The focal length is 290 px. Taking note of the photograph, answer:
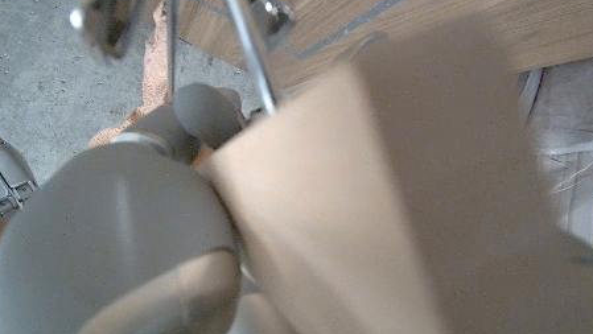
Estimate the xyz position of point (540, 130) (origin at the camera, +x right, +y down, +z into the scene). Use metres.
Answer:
(0.381, -0.054, 0.485)

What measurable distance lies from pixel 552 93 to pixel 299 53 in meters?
0.45

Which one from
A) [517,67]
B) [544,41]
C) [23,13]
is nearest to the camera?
[544,41]

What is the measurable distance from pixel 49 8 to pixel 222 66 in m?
0.41

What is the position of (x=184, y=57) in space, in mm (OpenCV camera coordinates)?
(-306, -274, 777)

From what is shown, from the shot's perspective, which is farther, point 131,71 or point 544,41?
point 131,71

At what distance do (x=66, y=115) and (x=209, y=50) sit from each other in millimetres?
372

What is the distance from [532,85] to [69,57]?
943mm

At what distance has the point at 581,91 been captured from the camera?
45.1 centimetres

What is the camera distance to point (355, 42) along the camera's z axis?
22.06 inches

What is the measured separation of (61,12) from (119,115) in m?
0.24

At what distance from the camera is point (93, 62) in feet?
2.24

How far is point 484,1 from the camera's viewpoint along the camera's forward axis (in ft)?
1.29

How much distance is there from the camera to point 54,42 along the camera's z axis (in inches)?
25.32

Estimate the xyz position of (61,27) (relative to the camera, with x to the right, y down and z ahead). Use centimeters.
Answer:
(-55.0, -30.1, 65.0)

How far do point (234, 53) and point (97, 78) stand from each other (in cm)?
34.0

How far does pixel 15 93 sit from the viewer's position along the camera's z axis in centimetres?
60.4

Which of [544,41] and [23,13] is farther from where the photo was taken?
[23,13]

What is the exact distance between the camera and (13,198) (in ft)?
1.02

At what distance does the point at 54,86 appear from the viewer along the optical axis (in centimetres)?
64.2

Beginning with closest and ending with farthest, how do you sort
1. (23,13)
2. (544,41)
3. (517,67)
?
1. (544,41)
2. (517,67)
3. (23,13)

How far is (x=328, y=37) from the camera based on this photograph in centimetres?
56.6

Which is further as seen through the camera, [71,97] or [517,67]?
[71,97]
